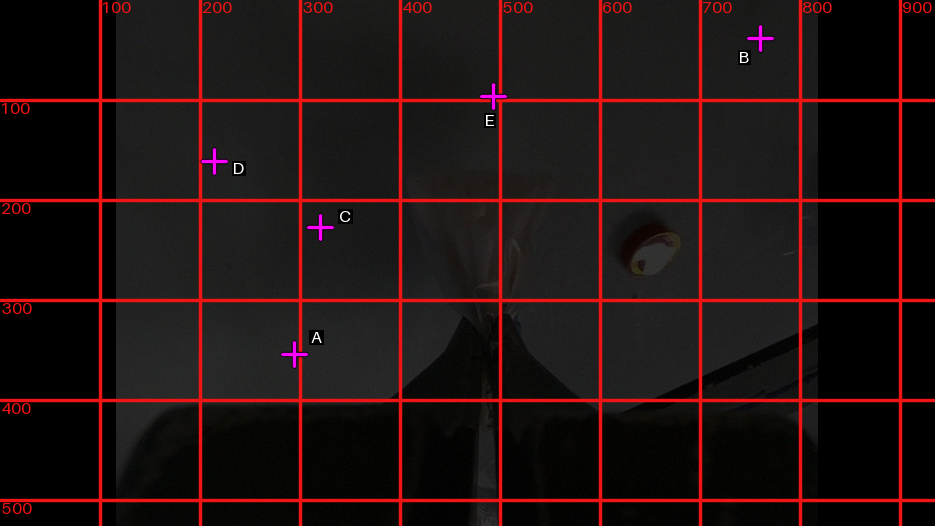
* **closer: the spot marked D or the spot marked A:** spot marked D
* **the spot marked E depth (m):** 0.14
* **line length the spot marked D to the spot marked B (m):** 0.18
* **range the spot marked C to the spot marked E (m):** 0.07
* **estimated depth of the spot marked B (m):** 0.16
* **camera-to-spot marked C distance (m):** 0.15
